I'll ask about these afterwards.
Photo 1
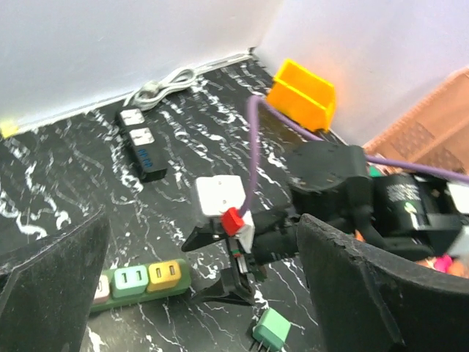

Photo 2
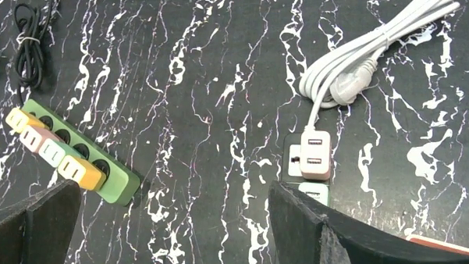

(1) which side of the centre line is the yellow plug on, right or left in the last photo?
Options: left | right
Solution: left
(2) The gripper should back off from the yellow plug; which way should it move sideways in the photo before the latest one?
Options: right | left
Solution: right
